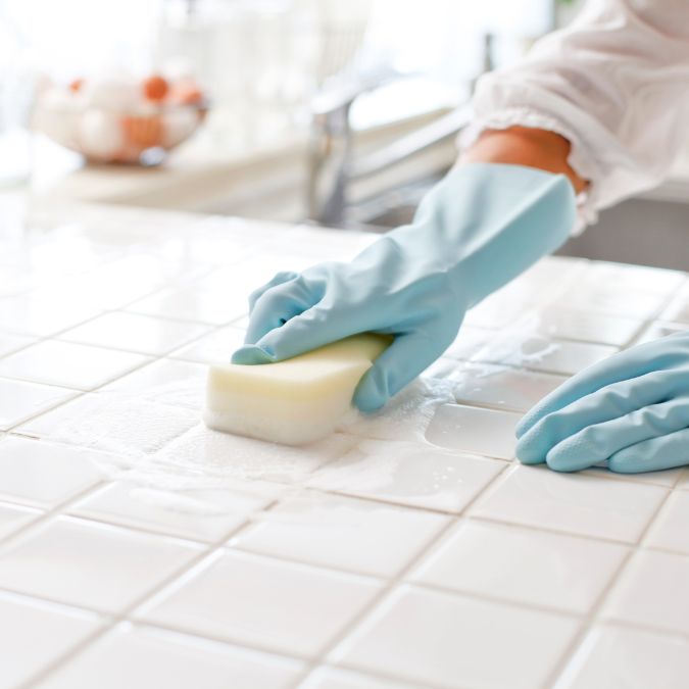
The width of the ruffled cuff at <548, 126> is 0.10 m.
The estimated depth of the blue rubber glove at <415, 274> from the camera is 1.19 m.
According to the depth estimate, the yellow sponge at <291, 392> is 1.07 m from the camera.
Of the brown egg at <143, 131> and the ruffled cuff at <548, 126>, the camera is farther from the brown egg.
